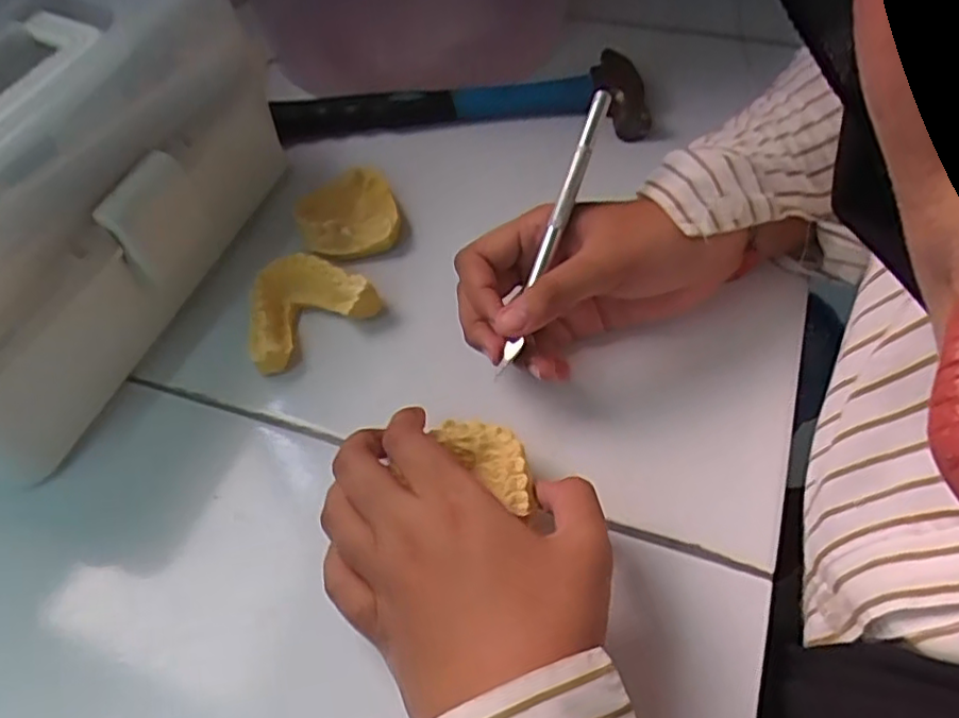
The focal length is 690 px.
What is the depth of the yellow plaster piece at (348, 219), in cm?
40.9
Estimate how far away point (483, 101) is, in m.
0.458
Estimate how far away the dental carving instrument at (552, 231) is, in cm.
30.9
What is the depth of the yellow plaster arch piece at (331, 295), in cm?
36.1
